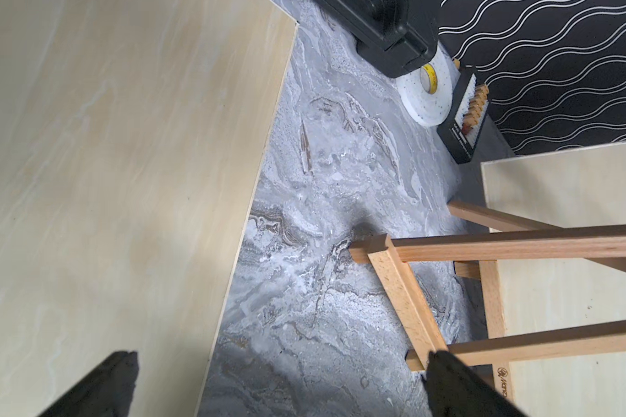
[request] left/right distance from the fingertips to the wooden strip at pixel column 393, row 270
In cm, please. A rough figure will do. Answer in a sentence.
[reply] The arm's lateral step to align the jaws with the wooden strip at pixel column 393, row 270 is 10 centimetres right.
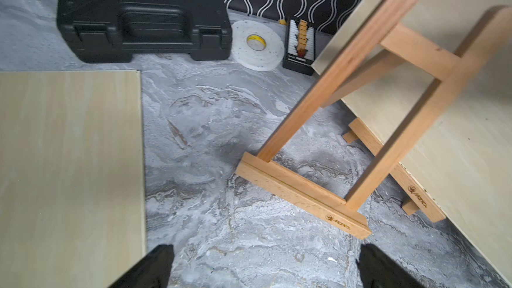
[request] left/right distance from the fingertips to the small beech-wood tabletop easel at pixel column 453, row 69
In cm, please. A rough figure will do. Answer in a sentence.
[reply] The arm's lateral step to align the jaws with the small beech-wood tabletop easel at pixel column 453, row 69 is 15 centimetres right.
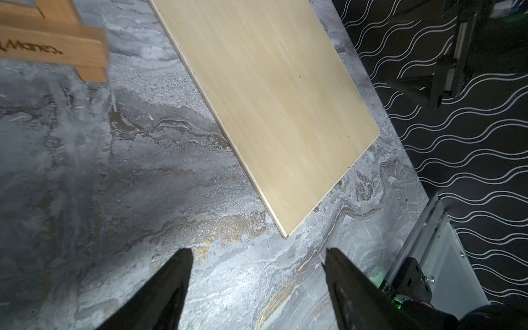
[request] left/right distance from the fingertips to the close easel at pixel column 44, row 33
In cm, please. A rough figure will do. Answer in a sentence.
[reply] The arm's lateral step to align the jaws with the close easel at pixel column 44, row 33 is 14 centimetres left.
